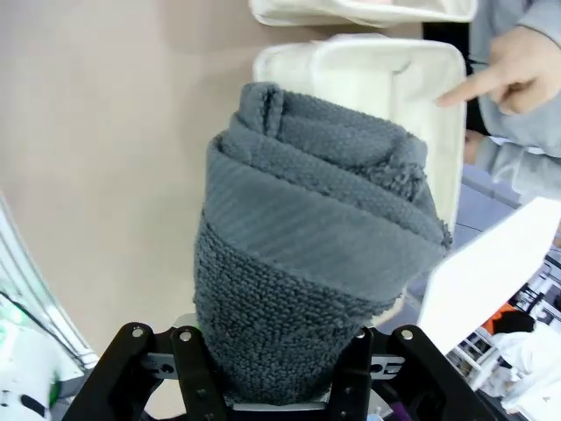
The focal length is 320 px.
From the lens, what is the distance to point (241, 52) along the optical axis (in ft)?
1.029

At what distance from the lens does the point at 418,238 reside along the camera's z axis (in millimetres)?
81

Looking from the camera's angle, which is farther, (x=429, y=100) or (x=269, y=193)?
(x=429, y=100)

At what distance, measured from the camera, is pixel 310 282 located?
8.2cm

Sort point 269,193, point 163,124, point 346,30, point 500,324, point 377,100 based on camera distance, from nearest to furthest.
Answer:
point 269,193 < point 163,124 < point 346,30 < point 377,100 < point 500,324

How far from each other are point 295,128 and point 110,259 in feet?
1.113

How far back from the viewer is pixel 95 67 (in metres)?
0.255

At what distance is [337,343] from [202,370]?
0.137 ft

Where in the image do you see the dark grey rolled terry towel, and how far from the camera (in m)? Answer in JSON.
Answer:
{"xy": [315, 263], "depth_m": 0.081}

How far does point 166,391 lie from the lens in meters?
0.468

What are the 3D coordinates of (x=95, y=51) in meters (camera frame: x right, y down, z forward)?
(-0.185, -0.165, 0.248)

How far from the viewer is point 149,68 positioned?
28.1 centimetres

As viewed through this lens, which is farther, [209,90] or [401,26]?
[401,26]

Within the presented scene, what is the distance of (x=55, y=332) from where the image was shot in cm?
47.0

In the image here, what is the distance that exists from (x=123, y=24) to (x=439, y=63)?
36.0 cm

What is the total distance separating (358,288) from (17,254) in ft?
1.849

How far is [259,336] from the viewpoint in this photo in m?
0.088

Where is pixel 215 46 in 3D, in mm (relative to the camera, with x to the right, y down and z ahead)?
(-70, -181, 299)
